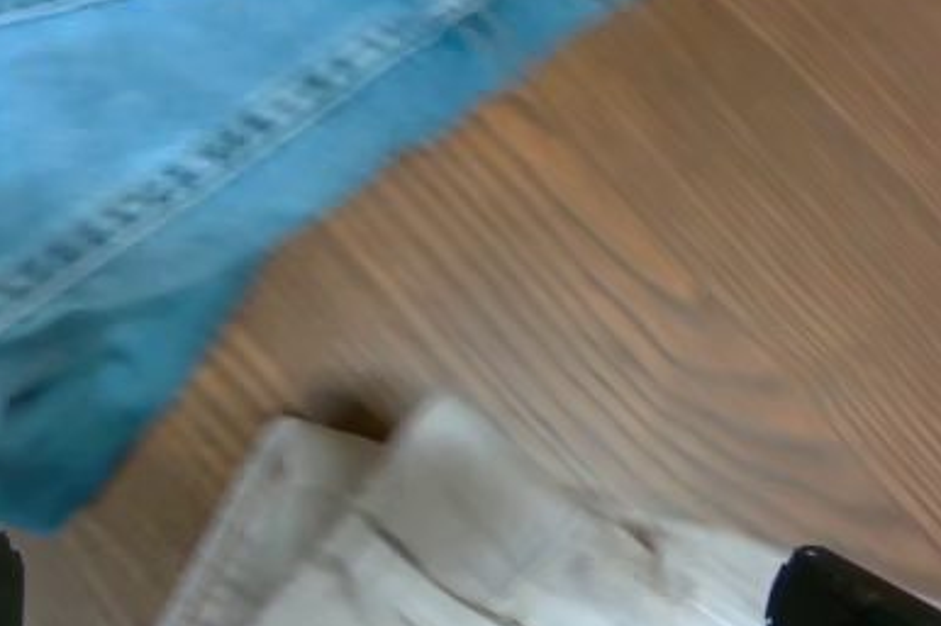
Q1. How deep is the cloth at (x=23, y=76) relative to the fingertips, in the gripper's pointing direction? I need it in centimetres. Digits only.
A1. 12.7

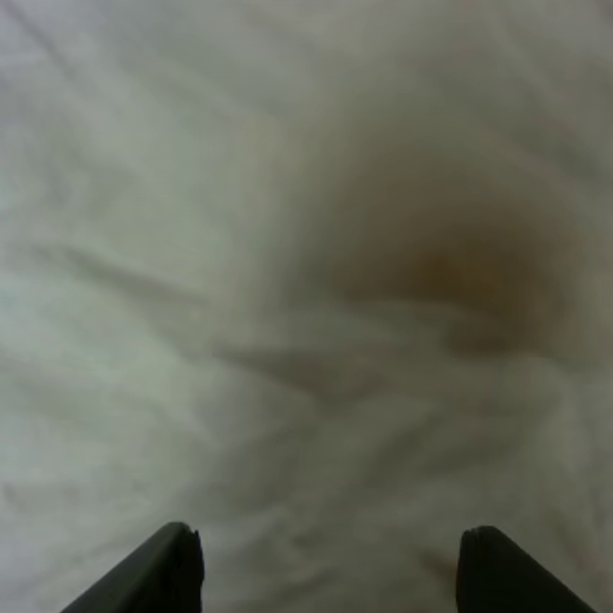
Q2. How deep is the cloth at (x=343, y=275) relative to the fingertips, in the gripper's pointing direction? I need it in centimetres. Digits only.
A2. 5.8

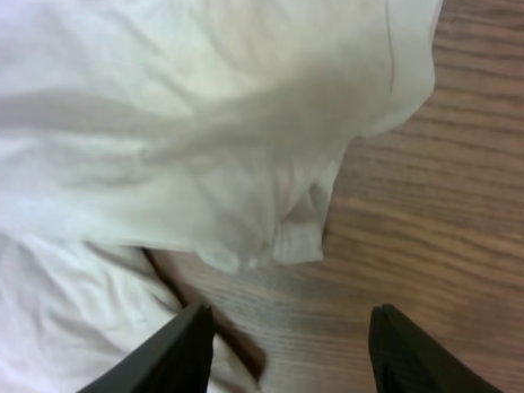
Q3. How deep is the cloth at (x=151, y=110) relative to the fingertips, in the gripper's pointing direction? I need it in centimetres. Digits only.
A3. 13.5

